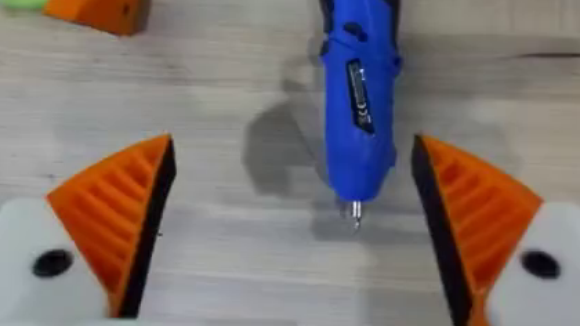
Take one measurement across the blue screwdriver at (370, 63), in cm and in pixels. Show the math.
Physical size ≈ 5.1 cm
Edge pixels: (323, 63), (399, 63)
Size in the image = 399 − 323 = 76 px
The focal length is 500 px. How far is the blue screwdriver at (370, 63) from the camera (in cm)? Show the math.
Depth = focal length × physical size ÷ size in the image = 500 × 5.1 ÷ 76 = 33.6 cm
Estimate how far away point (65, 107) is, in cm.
38.7
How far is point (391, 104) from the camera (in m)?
0.339
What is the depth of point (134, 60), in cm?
38.0
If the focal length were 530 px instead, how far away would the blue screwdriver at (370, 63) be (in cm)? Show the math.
Depth = focal length × physical size ÷ size in the image = 530 × 5.1 ÷ 76 = 35.6 cm
